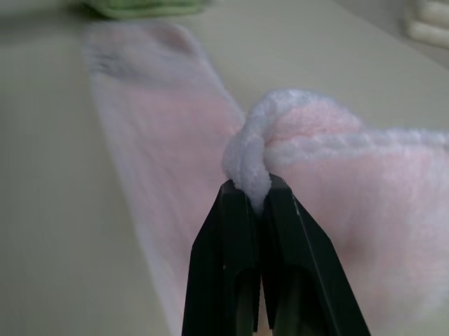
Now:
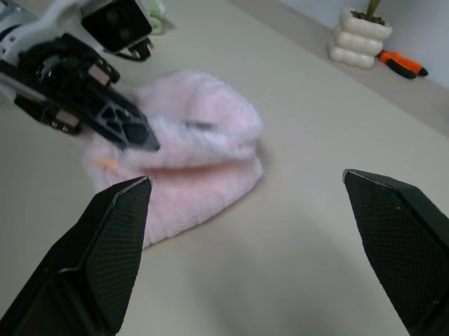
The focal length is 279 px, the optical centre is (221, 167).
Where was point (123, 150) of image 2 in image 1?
moved
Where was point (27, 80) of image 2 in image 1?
moved
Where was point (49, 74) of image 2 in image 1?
moved
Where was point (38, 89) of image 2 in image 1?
moved
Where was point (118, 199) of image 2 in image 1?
on the gripper
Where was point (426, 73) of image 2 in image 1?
out of view
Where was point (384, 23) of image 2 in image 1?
out of view
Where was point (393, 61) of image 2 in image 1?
out of view
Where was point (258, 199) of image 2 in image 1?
hidden
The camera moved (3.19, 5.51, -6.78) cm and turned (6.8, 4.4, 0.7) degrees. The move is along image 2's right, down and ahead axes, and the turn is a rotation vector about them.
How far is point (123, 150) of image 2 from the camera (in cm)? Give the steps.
Same point in image 1: it moved, so can't triangulate
Estimated depth ≈ 17.1 cm
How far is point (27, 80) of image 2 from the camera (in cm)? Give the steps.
Same point in image 1: it moved, so can't triangulate
Estimated depth ≈ 15.8 cm
